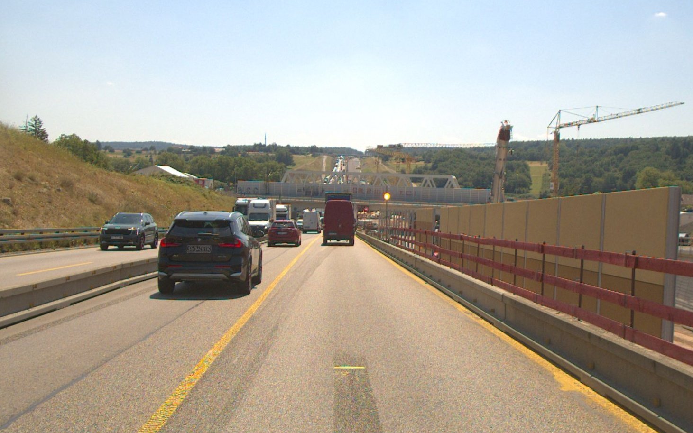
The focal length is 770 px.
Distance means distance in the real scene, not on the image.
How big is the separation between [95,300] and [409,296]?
6.11 m

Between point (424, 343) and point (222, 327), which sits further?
point (222, 327)

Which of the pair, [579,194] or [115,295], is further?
[579,194]

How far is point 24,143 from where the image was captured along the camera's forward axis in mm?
63756

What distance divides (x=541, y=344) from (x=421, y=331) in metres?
2.01

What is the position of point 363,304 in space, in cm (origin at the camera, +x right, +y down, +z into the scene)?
(31, 153, 1402)

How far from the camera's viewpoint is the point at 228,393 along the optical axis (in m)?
6.68

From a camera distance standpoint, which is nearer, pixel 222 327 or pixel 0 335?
pixel 0 335

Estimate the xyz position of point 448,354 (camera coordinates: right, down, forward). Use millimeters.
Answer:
(1181, 1529, 8866)

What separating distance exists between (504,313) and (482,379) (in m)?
4.09

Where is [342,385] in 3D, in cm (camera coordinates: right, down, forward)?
(-3, 150, 709)

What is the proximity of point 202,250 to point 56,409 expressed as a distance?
8250mm

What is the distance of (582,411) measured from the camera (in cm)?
630

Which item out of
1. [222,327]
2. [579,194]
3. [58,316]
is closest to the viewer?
[222,327]

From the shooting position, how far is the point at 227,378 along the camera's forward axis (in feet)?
24.4

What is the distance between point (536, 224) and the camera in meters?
33.2

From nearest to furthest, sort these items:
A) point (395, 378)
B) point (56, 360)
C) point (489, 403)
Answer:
point (489, 403), point (395, 378), point (56, 360)

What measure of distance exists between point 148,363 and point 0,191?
42199mm

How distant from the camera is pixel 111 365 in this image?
25.9 feet

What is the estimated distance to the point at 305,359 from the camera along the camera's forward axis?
28.1 ft

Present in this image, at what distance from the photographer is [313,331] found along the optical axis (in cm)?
1048

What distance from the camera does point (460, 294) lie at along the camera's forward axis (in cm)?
1495

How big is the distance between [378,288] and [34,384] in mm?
11089
